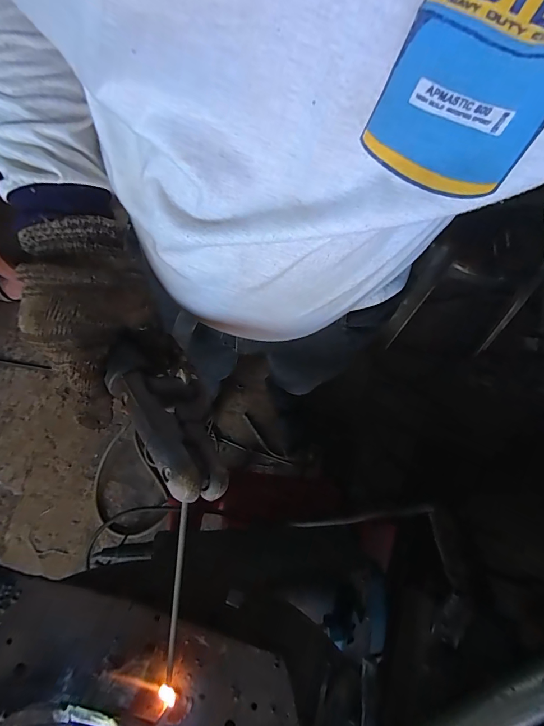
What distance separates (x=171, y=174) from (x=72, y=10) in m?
0.083

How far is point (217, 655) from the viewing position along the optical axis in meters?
0.298

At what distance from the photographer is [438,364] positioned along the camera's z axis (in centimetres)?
127.4

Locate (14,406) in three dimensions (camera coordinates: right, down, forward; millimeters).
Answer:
(-823, 139, 1247)

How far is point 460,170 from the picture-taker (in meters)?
0.187

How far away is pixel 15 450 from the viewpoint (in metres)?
1.207

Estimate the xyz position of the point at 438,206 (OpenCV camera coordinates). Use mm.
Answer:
(83, -78, 194)

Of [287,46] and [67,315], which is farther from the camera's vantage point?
[67,315]

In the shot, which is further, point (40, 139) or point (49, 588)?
point (49, 588)

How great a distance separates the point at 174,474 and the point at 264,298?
0.137m

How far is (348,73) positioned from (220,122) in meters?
0.079

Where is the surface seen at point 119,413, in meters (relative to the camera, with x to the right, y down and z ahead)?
(-0.473, 0.155, 1.206)

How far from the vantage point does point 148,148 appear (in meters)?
0.248

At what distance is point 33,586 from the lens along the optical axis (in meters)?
0.313

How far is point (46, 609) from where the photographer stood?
1.001ft

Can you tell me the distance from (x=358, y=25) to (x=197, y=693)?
16.26 inches

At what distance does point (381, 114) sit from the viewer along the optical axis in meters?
0.178

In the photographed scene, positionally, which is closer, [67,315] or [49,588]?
[67,315]

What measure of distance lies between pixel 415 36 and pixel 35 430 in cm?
138.5

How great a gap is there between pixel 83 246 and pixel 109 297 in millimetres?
45

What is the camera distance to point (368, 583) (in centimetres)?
65.5

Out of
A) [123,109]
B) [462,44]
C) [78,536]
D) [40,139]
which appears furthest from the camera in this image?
[78,536]

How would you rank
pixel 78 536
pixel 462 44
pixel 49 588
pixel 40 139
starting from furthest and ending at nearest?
1. pixel 78 536
2. pixel 49 588
3. pixel 40 139
4. pixel 462 44
